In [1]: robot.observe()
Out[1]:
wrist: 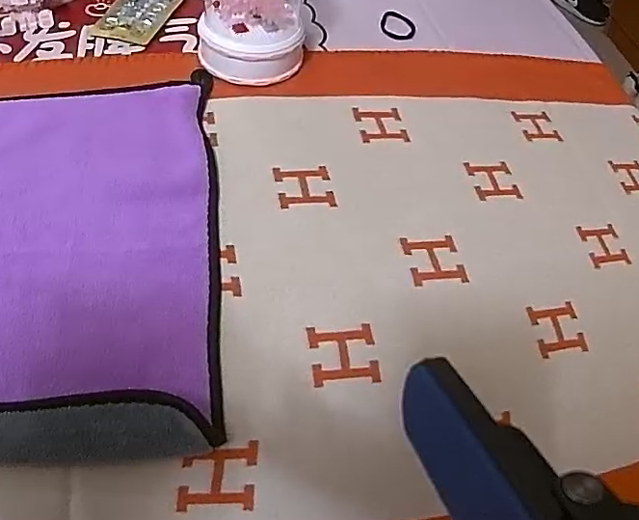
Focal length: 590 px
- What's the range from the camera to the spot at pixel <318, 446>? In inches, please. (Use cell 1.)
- 14.2 inches
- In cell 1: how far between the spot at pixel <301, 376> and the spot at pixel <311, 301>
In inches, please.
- 2.3 inches
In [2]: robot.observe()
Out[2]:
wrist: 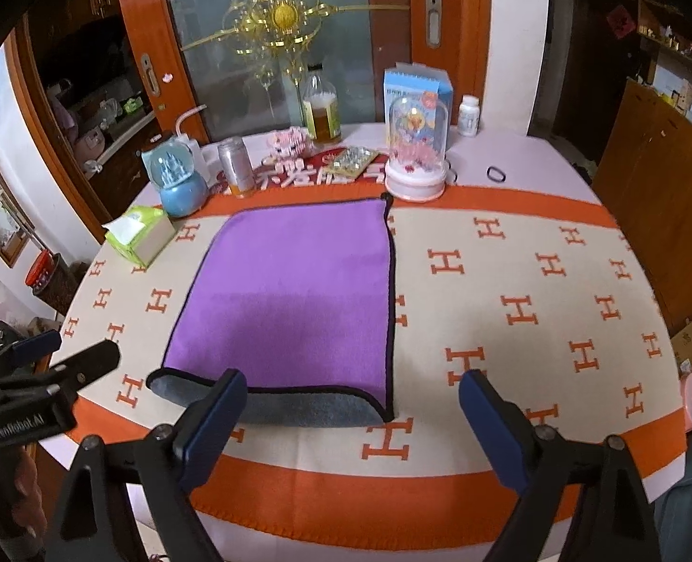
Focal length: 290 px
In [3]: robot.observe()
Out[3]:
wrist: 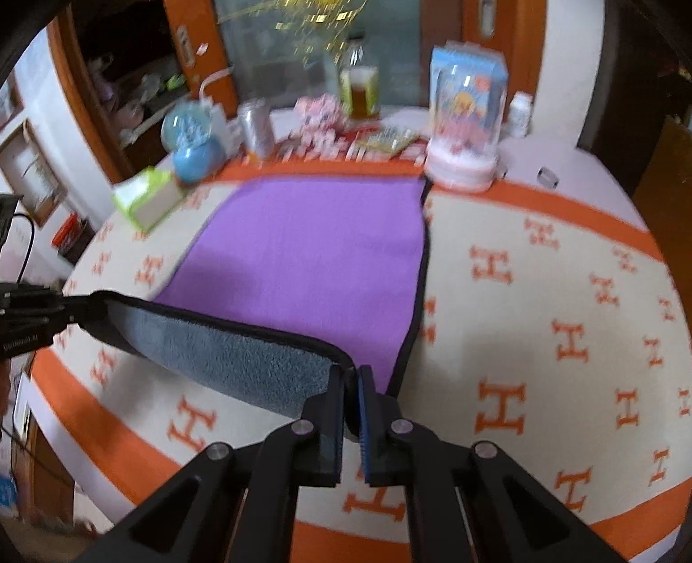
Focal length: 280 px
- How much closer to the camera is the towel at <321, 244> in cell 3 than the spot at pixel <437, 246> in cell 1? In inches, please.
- 6.7 inches
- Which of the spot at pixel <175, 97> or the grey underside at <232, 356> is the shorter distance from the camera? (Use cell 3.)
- the grey underside at <232, 356>
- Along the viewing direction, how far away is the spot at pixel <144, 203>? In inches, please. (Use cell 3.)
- 13.3 inches
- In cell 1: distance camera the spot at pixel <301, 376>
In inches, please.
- 15.2 inches
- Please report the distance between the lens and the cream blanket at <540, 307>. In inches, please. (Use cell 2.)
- 12.5 inches
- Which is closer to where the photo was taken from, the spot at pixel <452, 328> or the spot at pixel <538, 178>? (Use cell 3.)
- the spot at pixel <452, 328>
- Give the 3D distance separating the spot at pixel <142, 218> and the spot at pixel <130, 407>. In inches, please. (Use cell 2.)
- 12.8 inches
